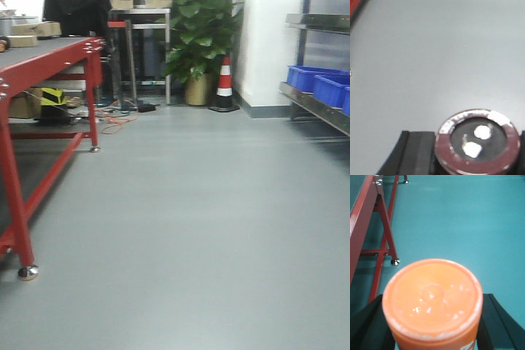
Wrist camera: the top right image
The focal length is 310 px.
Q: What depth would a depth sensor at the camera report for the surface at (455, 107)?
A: 1.42 metres
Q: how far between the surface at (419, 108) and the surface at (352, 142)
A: 0.31 metres
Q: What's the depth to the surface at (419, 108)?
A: 1.44 metres
